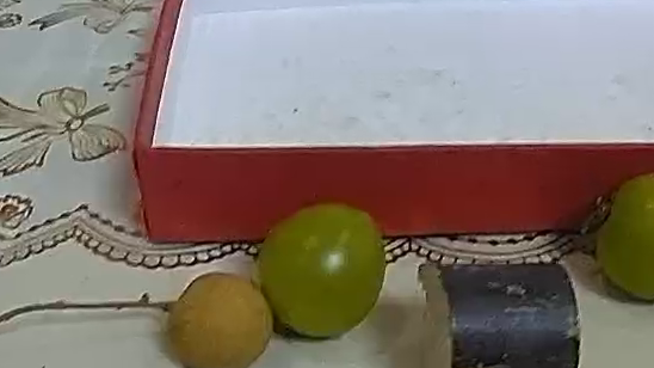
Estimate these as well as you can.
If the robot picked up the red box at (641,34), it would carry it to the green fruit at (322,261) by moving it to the left in the frame.
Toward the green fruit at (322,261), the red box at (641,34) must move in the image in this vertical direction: down.
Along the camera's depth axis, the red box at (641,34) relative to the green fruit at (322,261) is farther.
